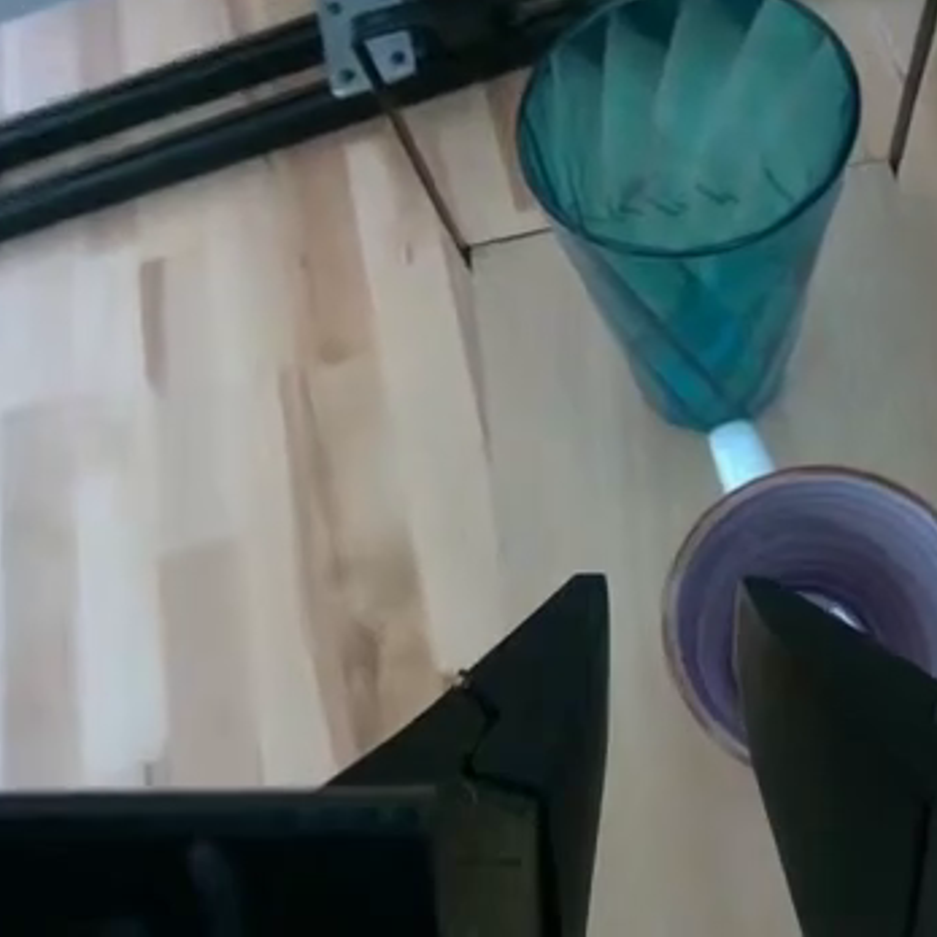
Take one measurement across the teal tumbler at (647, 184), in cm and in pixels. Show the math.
Physical size ≈ 8.5 cm
Opposite edges: (519, 146), (822, 237)
Apparent size = √((822 − 519)² + (237 − 146)²) = 316 px
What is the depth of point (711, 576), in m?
0.258
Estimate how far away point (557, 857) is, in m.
0.063
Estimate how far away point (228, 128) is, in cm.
52.4
